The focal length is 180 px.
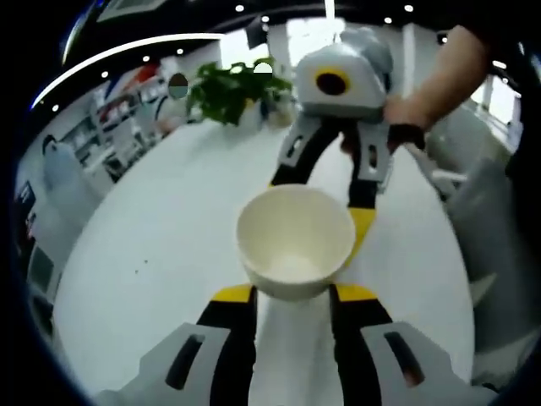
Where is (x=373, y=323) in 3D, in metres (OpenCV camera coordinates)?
(0.036, 0.050, 0.061)

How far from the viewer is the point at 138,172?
1.854ft

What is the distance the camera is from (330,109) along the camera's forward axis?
13.7 centimetres

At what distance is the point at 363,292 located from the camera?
9.1cm

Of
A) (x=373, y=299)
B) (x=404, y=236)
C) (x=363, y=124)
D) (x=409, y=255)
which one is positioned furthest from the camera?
(x=404, y=236)

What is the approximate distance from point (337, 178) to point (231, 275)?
28.1 cm

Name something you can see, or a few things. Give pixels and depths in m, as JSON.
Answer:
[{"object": "single cream paper cup", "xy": [295, 241], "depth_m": 0.136}, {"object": "green potted plant", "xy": [232, 89], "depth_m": 0.428}, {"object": "white table", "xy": [151, 254], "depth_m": 0.271}]

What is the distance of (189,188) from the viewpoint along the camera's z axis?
40.8 centimetres

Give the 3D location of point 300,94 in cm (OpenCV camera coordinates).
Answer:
(0.9, -9.6, 12.9)

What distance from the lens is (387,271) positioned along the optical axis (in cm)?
21.8

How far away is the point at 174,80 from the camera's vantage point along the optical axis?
94.8 cm

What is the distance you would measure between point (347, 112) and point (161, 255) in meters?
0.363

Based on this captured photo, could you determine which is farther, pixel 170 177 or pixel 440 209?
pixel 170 177

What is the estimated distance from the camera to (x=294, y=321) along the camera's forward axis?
0.618 ft

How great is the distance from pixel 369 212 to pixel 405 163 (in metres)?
0.387

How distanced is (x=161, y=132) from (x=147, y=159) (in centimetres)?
93.7

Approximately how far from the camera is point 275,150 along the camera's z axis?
487mm

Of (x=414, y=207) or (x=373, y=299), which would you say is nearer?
(x=373, y=299)
